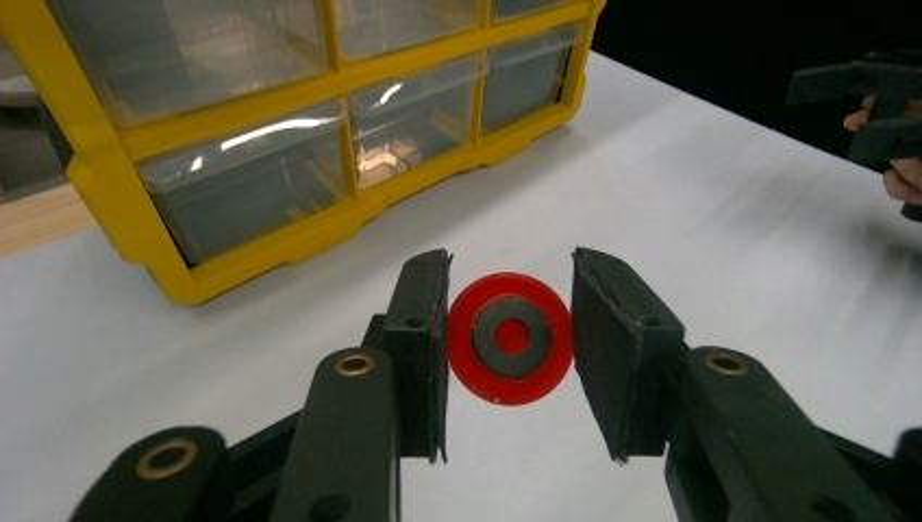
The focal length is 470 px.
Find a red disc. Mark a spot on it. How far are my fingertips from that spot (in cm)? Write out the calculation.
Where the fingertips would meet: pixel (501, 292), depth ≈ 11.4 cm
Red disc: pixel (496, 388), depth ≈ 8.8 cm
Forward = object depth - fingertip depth = 8.8 - 11.4 = -2.6 cm
Right of the fingertips ≈ -0.3 cm
Down from the fingertips ≈ 1.6 cm
Straight-line distance = sqrt(forward^2 + right^2 + down^2) = sqrt((-2.6)^2 + (-0.3)^2 + 1.6^2) = 3.1 cm
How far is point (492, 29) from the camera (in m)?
0.341
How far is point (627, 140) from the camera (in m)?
0.476
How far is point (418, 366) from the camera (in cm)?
7.5
